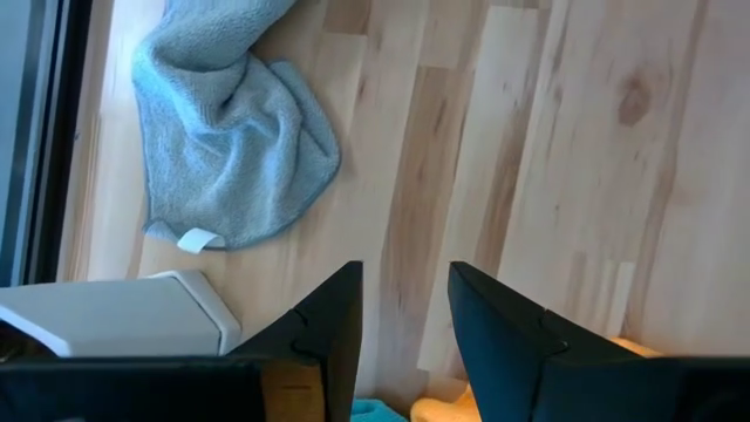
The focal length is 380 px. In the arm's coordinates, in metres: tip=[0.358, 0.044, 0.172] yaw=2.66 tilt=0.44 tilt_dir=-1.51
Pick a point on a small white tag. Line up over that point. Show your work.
Small white tag: pixel (199, 239)
Spot straight below the gripper: (449, 244)
Error right in the image ≈ -0.204 m
Error up in the image ≈ 0.004 m
Image right, in the arm's axes = (cos(yaw), sin(yaw)) = (cos(2.66), sin(2.66)) = (-0.886, 0.463)
Image up, in the arm's axes = (-sin(yaw), cos(yaw)) = (-0.463, -0.886)
Move = error right · image right + error up · image up = -0.204 · (-0.886, 0.463) + 0.004 · (-0.463, -0.886) = (0.179, -0.098) m
New position = tip + move = (0.358, 0.044) + (0.179, -0.098) = (0.537, -0.054) m
Distance to move = √(0.179² + (-0.098)²) = 0.204 m
Lined up to begin with (within 0.02 m)? 0.204 ≥ 0.02, so no
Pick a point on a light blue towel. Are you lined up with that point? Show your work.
Light blue towel: pixel (243, 156)
Spot straight below the gripper: (449, 244)
Error right in the image ≈ -0.161 m
Error up in the image ≈ 0.070 m
Image right, in the arm's axes = (cos(yaw), sin(yaw)) = (cos(2.66), sin(2.66)) = (-0.886, 0.463)
Image up, in the arm's axes = (-sin(yaw), cos(yaw)) = (-0.463, -0.886)
Move = error right · image right + error up · image up = -0.161 · (-0.886, 0.463) + 0.070 · (-0.463, -0.886) = (0.110, -0.137) m
New position = tip + move = (0.358, 0.044) + (0.110, -0.137) = (0.468, -0.093) m
Distance to move = √(0.110² + (-0.137)²) = 0.176 m
Lined up (within 0.02 m)? 0.176 ≥ 0.02, so no
